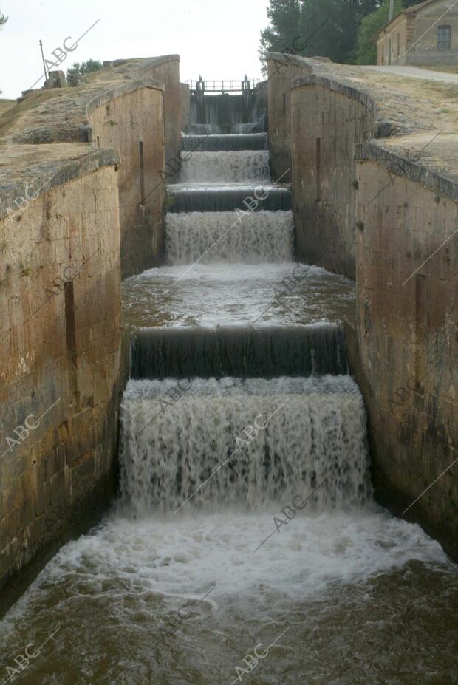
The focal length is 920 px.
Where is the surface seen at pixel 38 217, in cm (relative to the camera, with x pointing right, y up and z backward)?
(-187, 123, -909)

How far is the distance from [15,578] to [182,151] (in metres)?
15.4

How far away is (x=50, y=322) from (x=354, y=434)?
3802 mm

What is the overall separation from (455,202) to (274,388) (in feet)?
11.0

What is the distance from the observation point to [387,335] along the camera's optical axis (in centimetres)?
1045

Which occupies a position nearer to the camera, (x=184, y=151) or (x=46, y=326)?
(x=46, y=326)

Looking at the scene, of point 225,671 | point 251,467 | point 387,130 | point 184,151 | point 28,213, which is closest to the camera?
point 225,671

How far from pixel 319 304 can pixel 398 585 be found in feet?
18.9

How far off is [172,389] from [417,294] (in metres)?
3.14

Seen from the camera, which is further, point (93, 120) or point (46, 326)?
point (93, 120)

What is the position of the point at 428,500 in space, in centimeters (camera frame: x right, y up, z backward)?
(208, -165, -962)

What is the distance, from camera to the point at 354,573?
898cm

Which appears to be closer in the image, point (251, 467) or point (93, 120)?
point (251, 467)

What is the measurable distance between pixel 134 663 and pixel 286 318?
6.06 m

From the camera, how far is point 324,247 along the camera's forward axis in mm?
16766

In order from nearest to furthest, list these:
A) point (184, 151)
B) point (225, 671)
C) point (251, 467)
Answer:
point (225, 671), point (251, 467), point (184, 151)

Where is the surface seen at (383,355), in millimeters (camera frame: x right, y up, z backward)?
(1770, -152, -10555)

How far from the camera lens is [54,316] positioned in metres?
9.43

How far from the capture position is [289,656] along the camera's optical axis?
25.2 feet

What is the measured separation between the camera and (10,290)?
838 cm

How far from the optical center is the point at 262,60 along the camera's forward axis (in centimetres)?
4631

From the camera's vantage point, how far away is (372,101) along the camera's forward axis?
14484 millimetres

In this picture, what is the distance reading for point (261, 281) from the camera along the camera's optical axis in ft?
52.0
